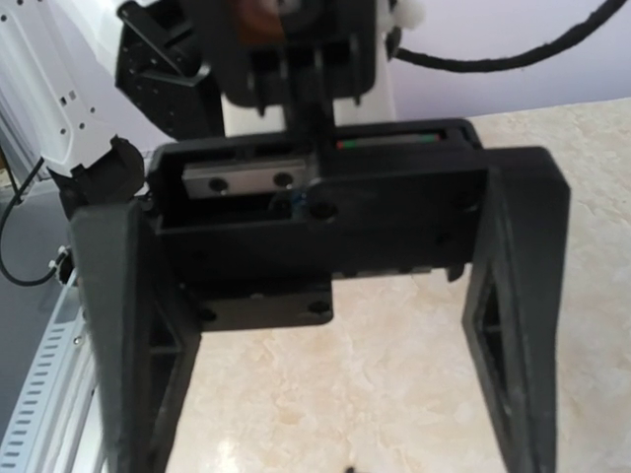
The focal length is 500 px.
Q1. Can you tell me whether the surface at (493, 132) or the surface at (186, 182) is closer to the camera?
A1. The surface at (186, 182)

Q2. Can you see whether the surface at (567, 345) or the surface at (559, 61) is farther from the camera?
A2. The surface at (559, 61)

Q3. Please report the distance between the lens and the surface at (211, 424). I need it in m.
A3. 0.392m

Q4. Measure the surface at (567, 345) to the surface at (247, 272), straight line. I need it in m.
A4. 0.323m

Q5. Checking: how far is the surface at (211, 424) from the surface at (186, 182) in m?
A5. 0.304m

